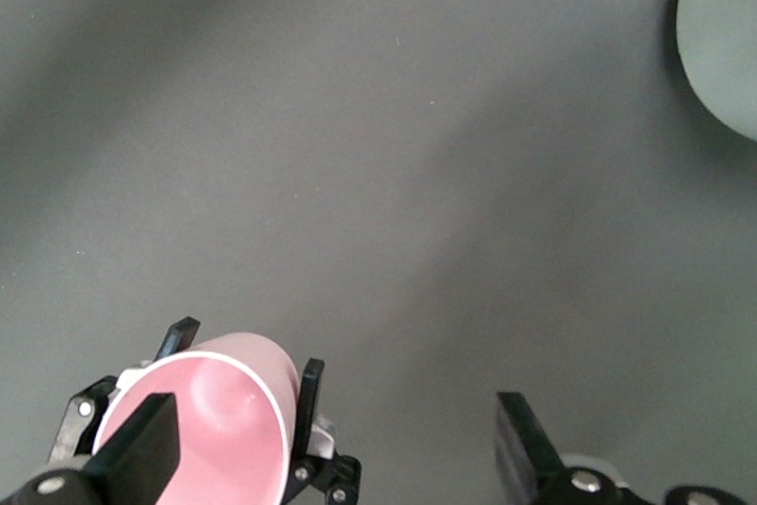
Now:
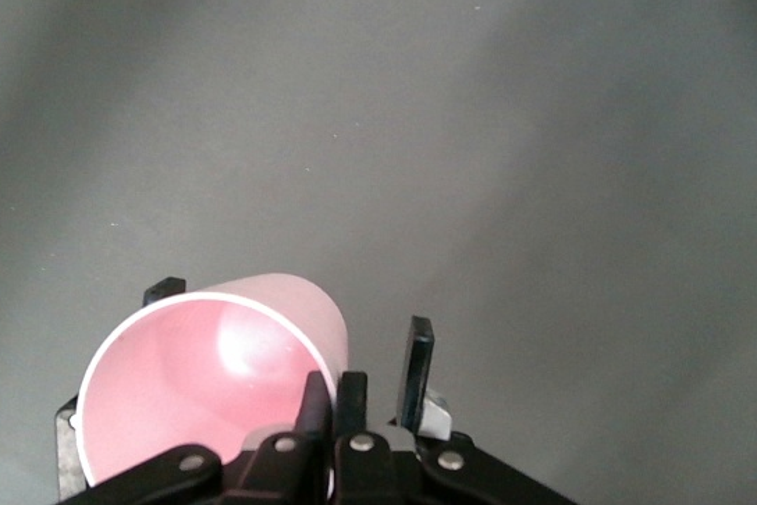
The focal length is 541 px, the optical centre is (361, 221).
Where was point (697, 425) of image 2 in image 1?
hidden
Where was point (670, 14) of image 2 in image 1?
[593, 129]
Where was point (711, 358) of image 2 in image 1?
[615, 433]
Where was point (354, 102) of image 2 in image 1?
[316, 169]
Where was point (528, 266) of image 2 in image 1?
[457, 333]
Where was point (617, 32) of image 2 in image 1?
[548, 138]
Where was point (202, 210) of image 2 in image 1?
[165, 249]
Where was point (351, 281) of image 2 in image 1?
[295, 330]
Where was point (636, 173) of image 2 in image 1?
[558, 260]
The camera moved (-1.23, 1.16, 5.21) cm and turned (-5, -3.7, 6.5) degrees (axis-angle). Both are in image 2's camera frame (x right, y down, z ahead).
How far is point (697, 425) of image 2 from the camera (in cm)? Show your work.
In image 1: hidden, so can't triangulate
Depth by eye ≈ 58.6 cm
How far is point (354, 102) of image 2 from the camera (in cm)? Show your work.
In image 1: (316, 169)
Lens distortion: small
With the camera's turn undone = (316, 169) rotated by (5, 3.7, -6.5) degrees = (342, 125)
Disparity in y = 125 - 102 = 23 px
Pixels from centre = 125 - 221 = -96 px
Depth = (focal length · move down - pixels from centre · move ahead) / disparity = (541 · 1.16 - (-96) · 5.21) / 23 = (627.56 - (-500.16)) / 23 = 1127.72 / 23 = 49.0 cm
